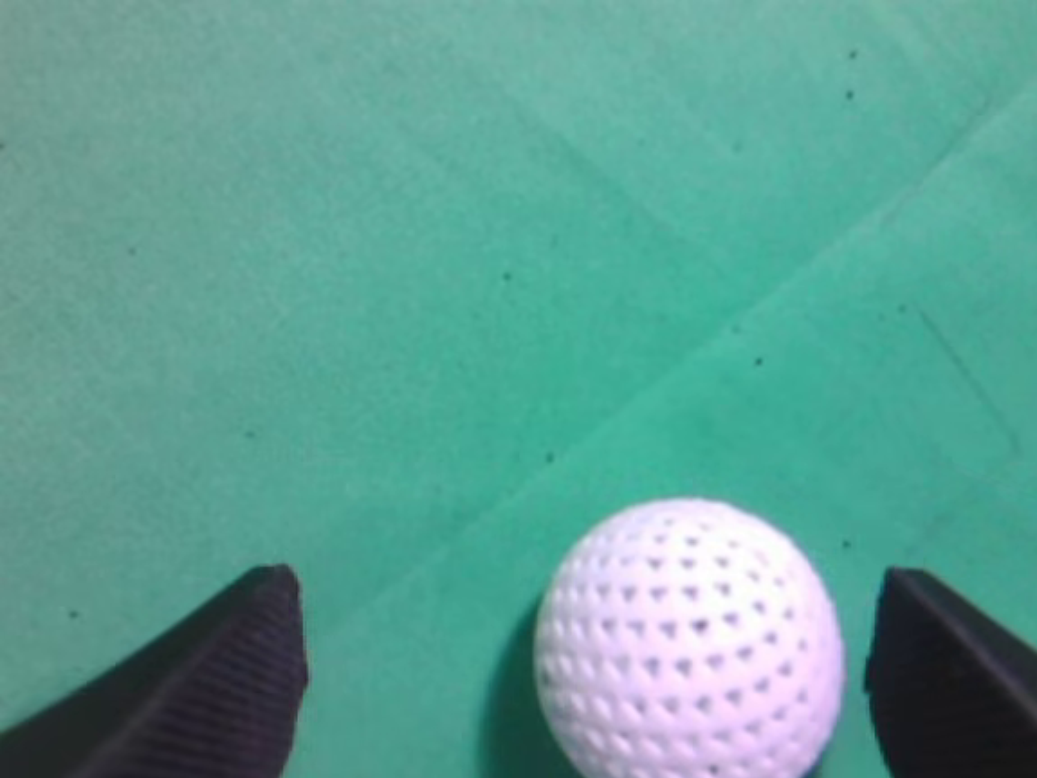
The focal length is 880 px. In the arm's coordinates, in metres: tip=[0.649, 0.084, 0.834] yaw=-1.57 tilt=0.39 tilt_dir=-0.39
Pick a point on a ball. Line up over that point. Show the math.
Ball: pixel (689, 661)
Spot straight below the gripper: (594, 636)
Error right in the picture ≈ 0.007 m
Error up in the picture ≈ 0.003 m
Picture right, in the arm's axes = (cos(yaw), sin(yaw)) = (cos(-1.57), sin(-1.57)) = (0.001, -1.000)
Picture up, in the arm's axes = (-sin(yaw), cos(yaw)) = (1.000, 0.001)
Move = error right · picture right + error up · picture up = 0.007 · (0.001, -1.000) + 0.003 · (1.000, 0.001) = (0.003, -0.007) m
Target = tip + move = (0.649, 0.084) + (0.003, -0.007) = (0.652, 0.077) m
Length of the move = √(0.003² + (-0.007)²) = 0.008 m
Already lined up (within 0.02 m)? 0.008 < 0.02, so yes
